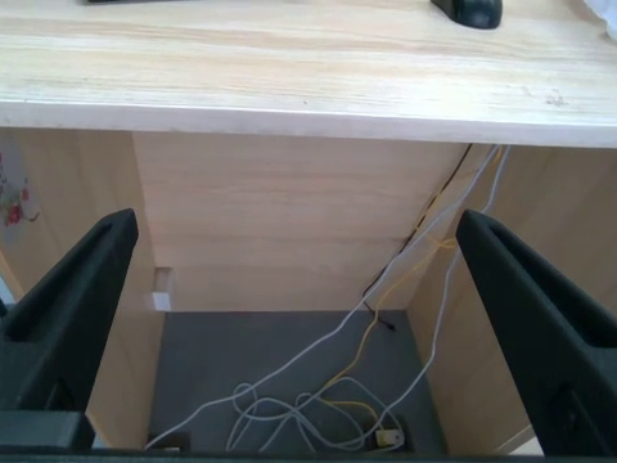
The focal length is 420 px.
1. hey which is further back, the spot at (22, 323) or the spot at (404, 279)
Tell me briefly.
That would be the spot at (404, 279).
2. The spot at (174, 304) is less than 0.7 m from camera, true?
no
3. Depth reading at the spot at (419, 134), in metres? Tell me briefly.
Close to 0.270 m.
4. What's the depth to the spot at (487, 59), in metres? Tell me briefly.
Roughly 0.359 m from the viewpoint.
